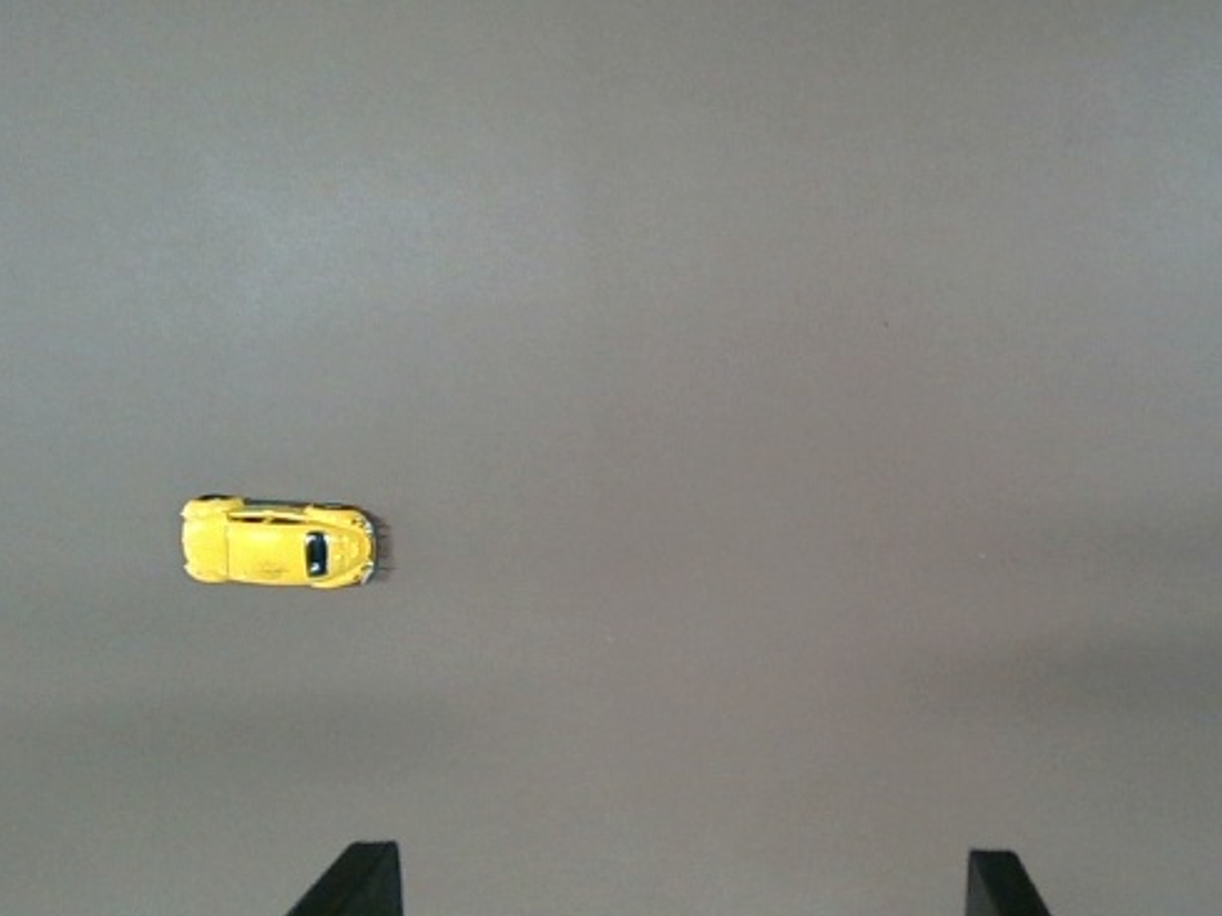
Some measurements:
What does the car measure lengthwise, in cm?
10.8 cm
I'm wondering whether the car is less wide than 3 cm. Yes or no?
no
